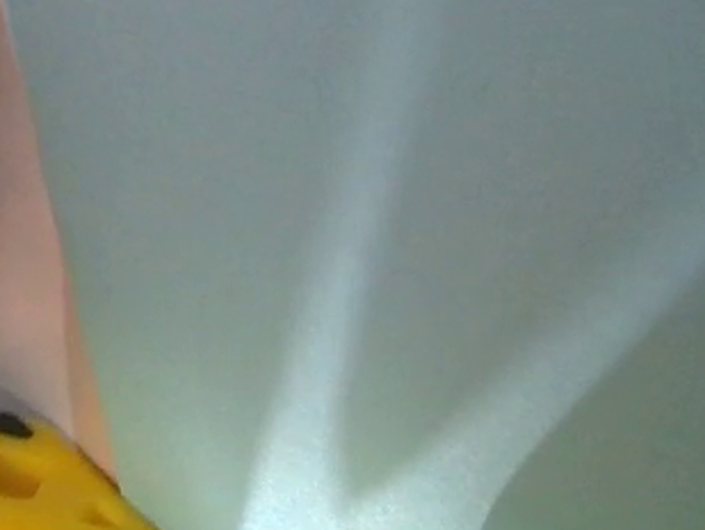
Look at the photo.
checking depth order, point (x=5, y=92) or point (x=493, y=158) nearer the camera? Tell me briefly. Between point (x=493, y=158) and point (x=5, y=92), the nearer to the camera turns out to be point (x=493, y=158).
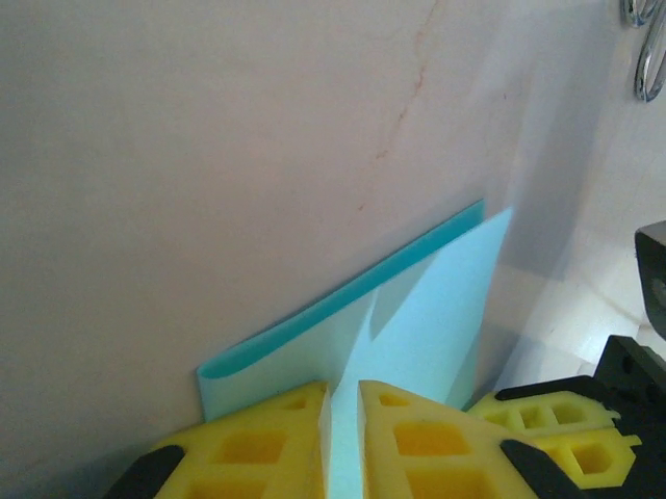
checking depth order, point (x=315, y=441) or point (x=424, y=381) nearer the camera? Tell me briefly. Between point (x=424, y=381) and point (x=315, y=441), the nearer to the camera turns out to be point (x=315, y=441).
